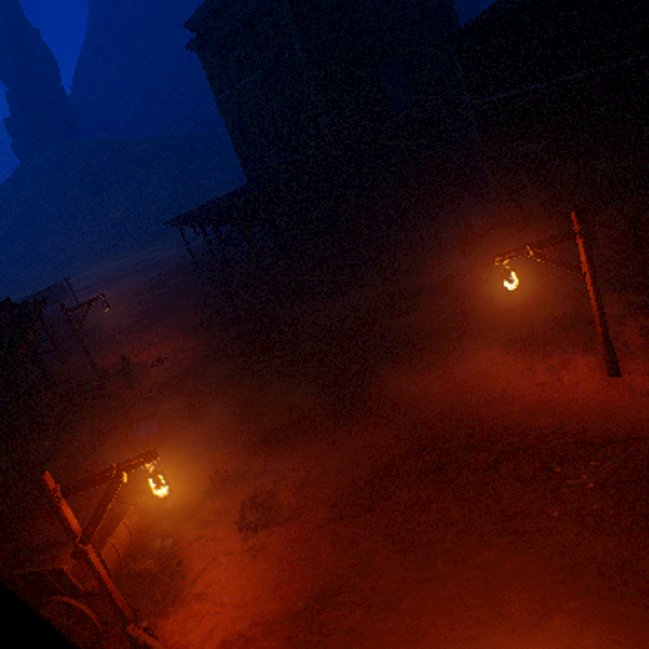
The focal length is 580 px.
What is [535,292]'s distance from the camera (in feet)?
53.4

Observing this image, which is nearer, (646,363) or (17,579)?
(17,579)

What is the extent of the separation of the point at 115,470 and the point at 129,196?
60846 mm

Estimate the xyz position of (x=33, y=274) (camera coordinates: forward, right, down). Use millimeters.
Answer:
(67984, -35332, -6108)

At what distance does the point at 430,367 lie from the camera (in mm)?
14462

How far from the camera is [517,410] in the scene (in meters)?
11.7

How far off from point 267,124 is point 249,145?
3.45m

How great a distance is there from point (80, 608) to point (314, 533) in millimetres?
3919

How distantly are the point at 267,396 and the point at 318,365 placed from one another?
176cm

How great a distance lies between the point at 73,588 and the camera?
30.4 ft

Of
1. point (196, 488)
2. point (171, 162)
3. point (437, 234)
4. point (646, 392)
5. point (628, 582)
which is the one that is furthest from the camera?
point (171, 162)

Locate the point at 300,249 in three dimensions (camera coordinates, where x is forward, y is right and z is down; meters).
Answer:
(26.40, -1.19, -3.49)

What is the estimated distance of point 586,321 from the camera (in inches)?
547

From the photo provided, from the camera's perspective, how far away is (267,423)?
1467cm

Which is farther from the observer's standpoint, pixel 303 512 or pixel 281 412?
pixel 281 412

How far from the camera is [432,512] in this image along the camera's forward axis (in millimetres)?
9893

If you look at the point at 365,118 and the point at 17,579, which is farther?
the point at 365,118

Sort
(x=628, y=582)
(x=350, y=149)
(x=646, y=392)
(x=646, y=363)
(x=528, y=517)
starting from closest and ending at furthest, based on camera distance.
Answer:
(x=628, y=582) → (x=528, y=517) → (x=646, y=392) → (x=646, y=363) → (x=350, y=149)

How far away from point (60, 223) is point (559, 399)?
223 ft

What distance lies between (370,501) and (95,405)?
37.4 feet

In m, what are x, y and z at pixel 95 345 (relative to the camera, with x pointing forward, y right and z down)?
(28.14, -11.39, 0.99)

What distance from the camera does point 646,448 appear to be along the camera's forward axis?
31.5 feet

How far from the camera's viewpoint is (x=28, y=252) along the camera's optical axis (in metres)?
71.2
